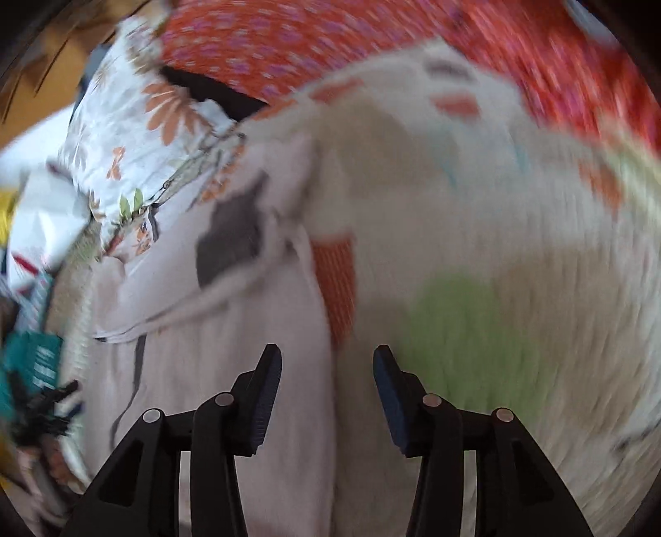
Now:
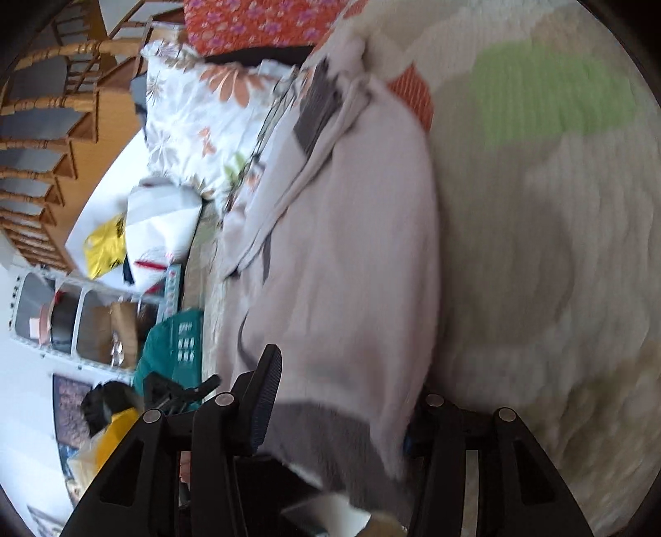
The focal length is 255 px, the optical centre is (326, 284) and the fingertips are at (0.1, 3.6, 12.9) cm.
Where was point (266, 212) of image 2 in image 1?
[145, 314]
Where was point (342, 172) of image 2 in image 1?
[236, 334]
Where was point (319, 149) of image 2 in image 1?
[217, 295]
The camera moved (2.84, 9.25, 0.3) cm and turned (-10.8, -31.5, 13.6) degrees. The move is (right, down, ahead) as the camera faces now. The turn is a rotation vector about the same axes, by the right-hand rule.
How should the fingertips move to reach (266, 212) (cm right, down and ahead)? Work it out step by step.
Same point in image 1: (145, 314)
Lens distortion: too large to triangulate
Estimated depth ≈ 30.0 cm
Right of the camera ≈ -7.4 cm
Down from the camera ≈ -8.9 cm
Offset = (right, down, depth) - fingertips = (-7.4, -8.9, 30.0) - (0.1, 3.6, 12.9) = (-7.5, -12.5, 17.1) cm
Would closing now pinch that exact spot? no
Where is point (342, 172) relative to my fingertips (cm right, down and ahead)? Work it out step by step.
Same point in image 1: (236, 334)
Lens distortion: too large to triangulate
Estimated depth ≈ 17.3 cm
Right of the camera ≈ 1.2 cm
Down from the camera ≈ -8.2 cm
Offset = (right, down, depth) - fingertips = (1.2, -8.2, 17.3) - (0.1, 3.6, 12.9) = (1.1, -11.8, 4.4) cm
Would closing now pinch that exact spot? no
